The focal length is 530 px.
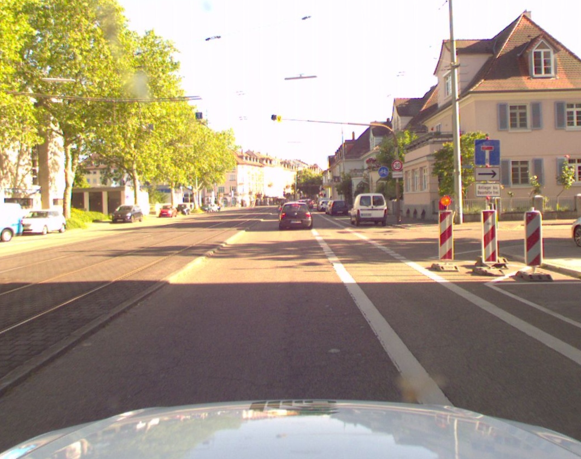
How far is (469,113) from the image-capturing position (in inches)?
1191

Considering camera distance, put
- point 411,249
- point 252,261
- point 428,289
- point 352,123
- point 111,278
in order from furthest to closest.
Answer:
point 352,123 > point 411,249 > point 252,261 > point 111,278 > point 428,289

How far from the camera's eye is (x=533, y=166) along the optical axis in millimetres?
29360

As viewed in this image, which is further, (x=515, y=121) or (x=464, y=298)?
(x=515, y=121)

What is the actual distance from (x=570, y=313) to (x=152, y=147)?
51.7 metres

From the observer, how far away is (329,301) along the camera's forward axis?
26.0 ft

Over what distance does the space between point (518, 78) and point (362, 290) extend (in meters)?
25.4

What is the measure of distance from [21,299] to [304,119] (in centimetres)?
2116

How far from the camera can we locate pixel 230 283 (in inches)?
384

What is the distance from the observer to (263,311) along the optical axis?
7.31 metres

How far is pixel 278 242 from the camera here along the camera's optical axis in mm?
18918

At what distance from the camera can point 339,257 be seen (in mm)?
13734

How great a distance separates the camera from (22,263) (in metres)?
13.1

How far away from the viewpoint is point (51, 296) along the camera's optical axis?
26.9 feet

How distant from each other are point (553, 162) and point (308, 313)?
26.8m

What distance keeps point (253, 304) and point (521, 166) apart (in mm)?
25846

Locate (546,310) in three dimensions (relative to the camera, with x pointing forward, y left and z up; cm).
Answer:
(722, -343, -106)

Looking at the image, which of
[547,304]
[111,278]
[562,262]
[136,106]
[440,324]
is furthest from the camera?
[136,106]

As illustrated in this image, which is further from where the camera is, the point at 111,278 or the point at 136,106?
the point at 136,106

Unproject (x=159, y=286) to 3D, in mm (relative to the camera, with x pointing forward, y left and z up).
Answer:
(9403, 2329, -966)

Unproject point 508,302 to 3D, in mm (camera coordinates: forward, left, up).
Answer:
(7752, -3133, -1035)

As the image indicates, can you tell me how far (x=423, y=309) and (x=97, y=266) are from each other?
7.81 m
